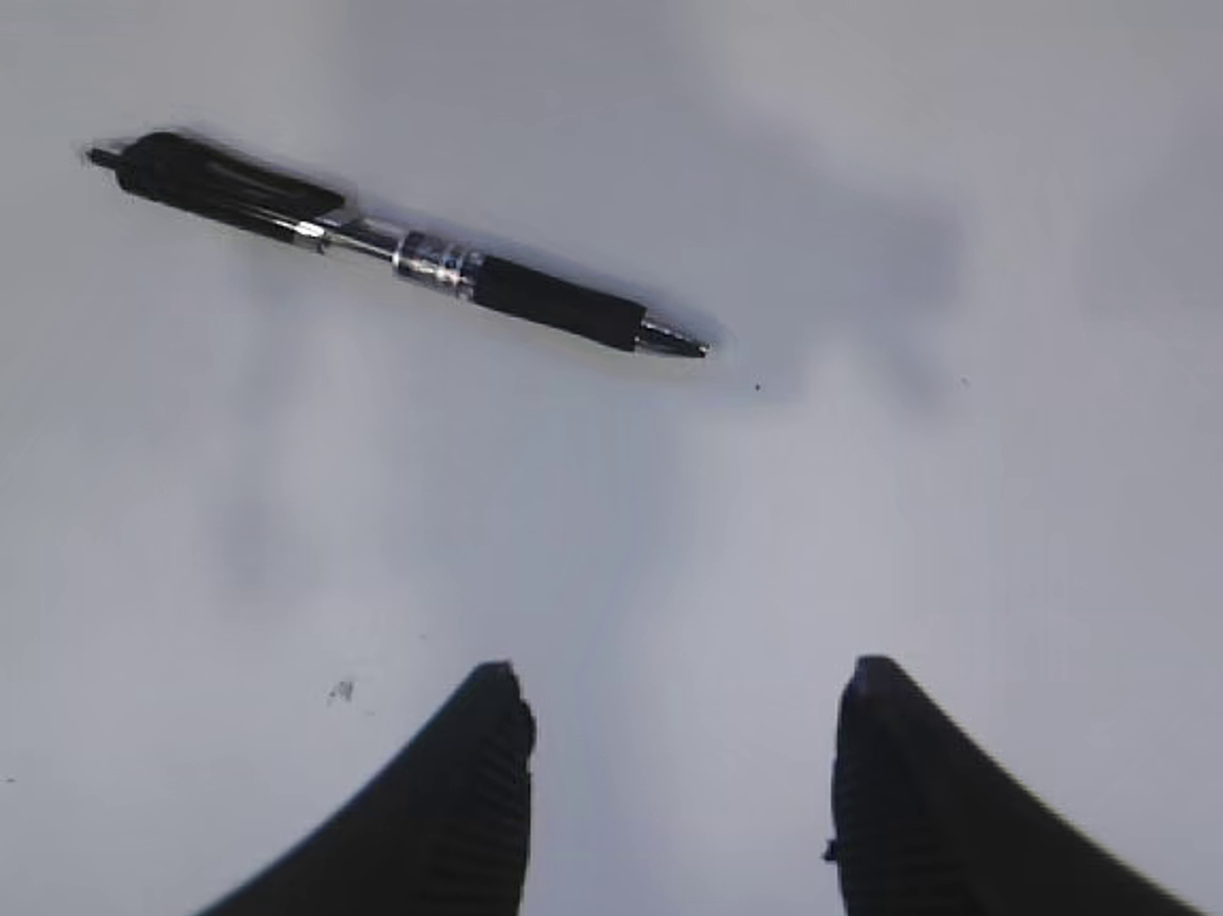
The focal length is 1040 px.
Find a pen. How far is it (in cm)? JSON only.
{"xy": [182, 171], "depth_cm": 23.8}
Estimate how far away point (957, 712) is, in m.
0.255
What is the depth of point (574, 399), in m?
0.249
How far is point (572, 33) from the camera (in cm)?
23.5
